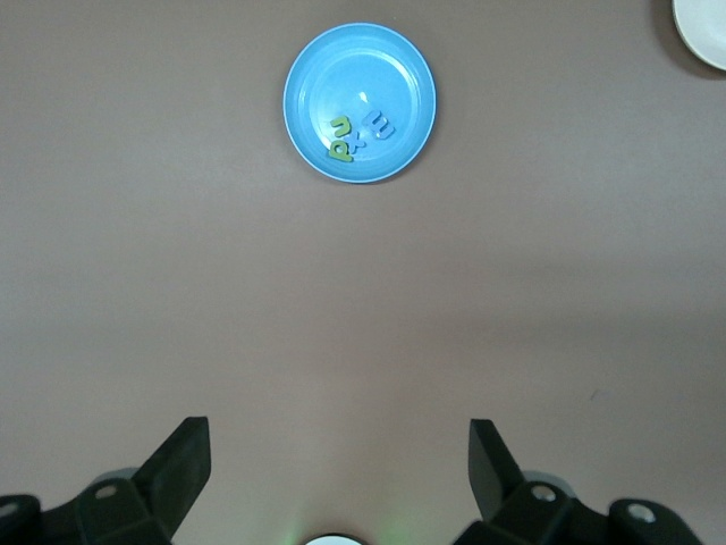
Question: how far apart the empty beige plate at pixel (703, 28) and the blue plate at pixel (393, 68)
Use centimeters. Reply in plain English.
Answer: About 38.4 centimeters apart.

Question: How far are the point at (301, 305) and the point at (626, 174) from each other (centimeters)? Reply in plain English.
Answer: Just about 48.2 centimeters.

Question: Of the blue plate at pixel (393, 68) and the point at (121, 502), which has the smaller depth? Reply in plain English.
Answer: The nearer one is the point at (121, 502).

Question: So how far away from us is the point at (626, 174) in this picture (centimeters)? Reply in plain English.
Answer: It's roughly 58.5 centimeters from the lens.

